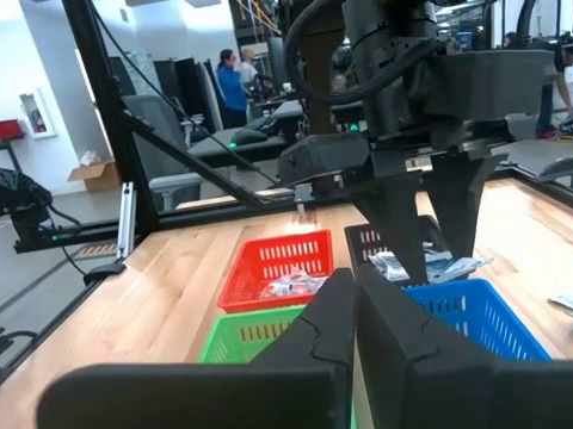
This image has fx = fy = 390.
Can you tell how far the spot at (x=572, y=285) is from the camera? 37.5 centimeters
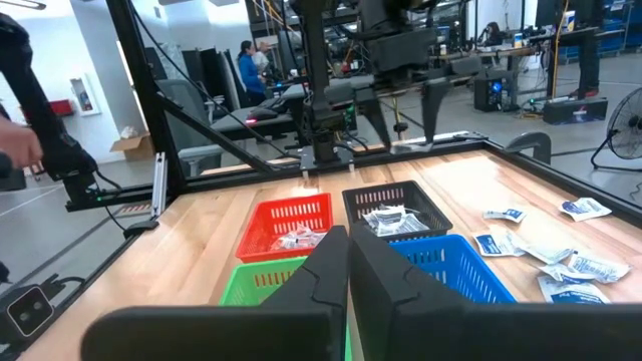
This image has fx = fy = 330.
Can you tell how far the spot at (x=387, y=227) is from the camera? 41.1 centimeters
